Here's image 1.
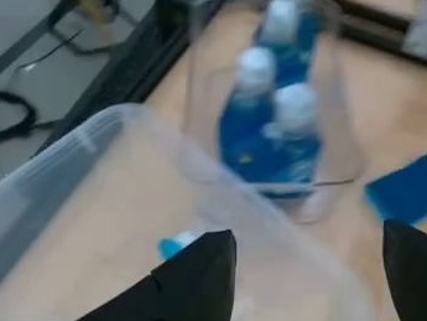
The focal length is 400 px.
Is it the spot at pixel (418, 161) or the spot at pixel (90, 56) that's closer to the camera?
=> the spot at pixel (418, 161)
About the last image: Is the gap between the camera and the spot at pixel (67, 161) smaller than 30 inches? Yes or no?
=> yes
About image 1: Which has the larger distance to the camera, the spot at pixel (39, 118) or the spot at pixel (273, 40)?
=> the spot at pixel (39, 118)
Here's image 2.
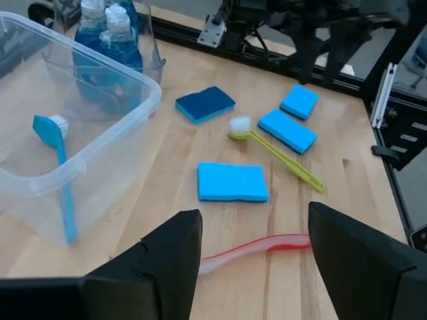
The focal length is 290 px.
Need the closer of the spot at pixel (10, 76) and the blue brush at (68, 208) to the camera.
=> the blue brush at (68, 208)
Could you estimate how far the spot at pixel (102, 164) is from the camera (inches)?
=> 11.7 inches
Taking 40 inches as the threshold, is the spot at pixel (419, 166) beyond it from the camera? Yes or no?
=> yes
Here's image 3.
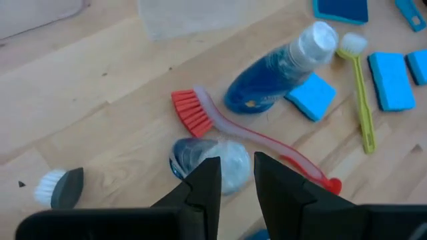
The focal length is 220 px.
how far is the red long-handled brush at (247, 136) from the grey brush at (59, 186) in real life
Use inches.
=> 8.8 inches
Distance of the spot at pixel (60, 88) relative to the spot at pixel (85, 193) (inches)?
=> 5.1 inches
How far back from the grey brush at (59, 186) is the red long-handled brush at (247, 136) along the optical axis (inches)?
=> 3.5 inches
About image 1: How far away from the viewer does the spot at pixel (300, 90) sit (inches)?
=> 11.9 inches
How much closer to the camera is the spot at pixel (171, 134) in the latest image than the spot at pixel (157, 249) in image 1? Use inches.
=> 5.4 inches
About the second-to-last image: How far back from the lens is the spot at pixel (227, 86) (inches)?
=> 24.5 inches
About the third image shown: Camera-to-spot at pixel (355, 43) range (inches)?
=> 13.5 inches
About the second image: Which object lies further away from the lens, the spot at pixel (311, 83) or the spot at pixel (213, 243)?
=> the spot at pixel (311, 83)
